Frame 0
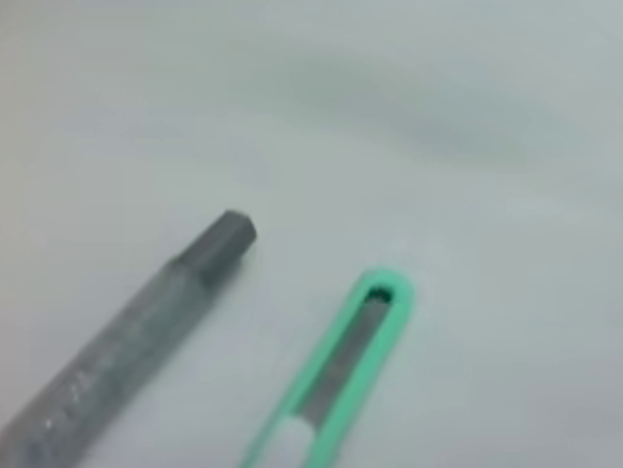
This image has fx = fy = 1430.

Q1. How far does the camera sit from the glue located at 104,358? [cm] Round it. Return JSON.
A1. {"estimate_cm": 32}

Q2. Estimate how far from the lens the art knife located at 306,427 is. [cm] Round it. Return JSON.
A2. {"estimate_cm": 33}

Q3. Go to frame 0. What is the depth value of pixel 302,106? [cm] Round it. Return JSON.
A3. {"estimate_cm": 46}

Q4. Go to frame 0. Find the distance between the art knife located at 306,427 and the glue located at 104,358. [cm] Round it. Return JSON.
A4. {"estimate_cm": 5}

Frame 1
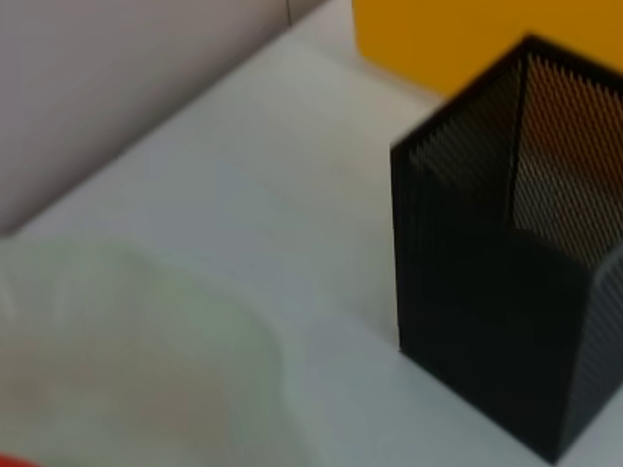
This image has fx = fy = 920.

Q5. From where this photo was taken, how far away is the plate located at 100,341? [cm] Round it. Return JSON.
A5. {"estimate_cm": 34}

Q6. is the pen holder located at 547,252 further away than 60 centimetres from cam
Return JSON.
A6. {"estimate": false}

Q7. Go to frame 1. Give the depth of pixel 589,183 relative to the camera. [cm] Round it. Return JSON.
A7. {"estimate_cm": 33}

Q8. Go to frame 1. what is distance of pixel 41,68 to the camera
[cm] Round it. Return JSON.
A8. {"estimate_cm": 40}

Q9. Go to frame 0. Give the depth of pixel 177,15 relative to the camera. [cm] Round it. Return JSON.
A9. {"estimate_cm": 50}

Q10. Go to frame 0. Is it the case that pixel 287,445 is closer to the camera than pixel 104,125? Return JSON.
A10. {"estimate": true}

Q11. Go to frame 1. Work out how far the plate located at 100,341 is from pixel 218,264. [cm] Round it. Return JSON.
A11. {"estimate_cm": 7}

